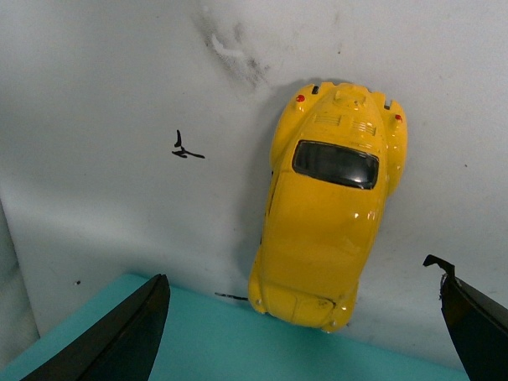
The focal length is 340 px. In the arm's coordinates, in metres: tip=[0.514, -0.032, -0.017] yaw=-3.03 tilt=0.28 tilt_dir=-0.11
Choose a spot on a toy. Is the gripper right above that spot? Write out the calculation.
Toy: at (338, 153)
Going straight down, the gripper lands at: (302, 261)
Error right in the picture ≈ 0.007 m
Error up in the picture ≈ 0.034 m
Picture right, in the arm's axes = (cos(yaw), sin(yaw)) = (cos(-3.03), sin(-3.03)) = (-0.994, -0.111)
Picture up, in the arm's axes = (-sin(yaw), cos(yaw)) = (0.111, -0.994)
Move = error right · picture right + error up · picture up = 0.007 · (-0.994, -0.111) + 0.034 · (0.111, -0.994) = (-0.003, -0.035) m
Target = tip + move = (0.514, -0.032) + (-0.003, -0.035) = (0.511, -0.067) m
Length of the move = √((-0.003)² + (-0.035)²) = 0.035 m
Lined up (within 0.02 m)? 0.035 ≥ 0.02, so no
